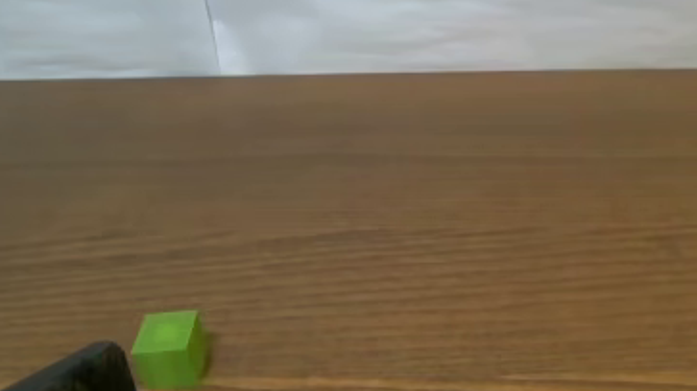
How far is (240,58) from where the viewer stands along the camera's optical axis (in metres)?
0.657

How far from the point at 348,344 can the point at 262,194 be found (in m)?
0.168

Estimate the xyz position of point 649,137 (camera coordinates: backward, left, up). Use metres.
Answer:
(-0.483, -0.245, 0.048)

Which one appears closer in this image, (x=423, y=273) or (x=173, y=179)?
(x=423, y=273)

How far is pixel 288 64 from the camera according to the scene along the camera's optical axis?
653 millimetres

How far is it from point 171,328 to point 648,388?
23.3cm

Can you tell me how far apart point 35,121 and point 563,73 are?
1.634 ft

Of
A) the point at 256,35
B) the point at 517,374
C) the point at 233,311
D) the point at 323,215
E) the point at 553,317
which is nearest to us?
the point at 517,374

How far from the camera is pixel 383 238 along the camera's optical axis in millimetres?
410

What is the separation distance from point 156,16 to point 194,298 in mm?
366

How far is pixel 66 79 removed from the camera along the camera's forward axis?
0.695 meters

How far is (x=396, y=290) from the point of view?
1.207ft

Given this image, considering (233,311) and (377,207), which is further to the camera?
(377,207)

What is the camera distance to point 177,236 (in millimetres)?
439

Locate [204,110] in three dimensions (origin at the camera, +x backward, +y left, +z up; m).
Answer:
(-0.602, 0.130, 0.079)

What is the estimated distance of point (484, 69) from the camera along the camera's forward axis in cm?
62.4

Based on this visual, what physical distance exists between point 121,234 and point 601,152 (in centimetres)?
35.5

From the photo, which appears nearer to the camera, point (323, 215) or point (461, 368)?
point (461, 368)

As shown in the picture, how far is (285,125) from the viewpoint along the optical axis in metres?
0.561

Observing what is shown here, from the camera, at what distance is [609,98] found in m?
0.546

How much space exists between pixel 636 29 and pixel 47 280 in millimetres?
533

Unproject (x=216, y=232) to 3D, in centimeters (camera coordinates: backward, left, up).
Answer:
(-43.8, 8.7, -2.5)

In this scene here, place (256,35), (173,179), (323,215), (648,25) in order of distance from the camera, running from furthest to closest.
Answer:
(256,35), (648,25), (173,179), (323,215)
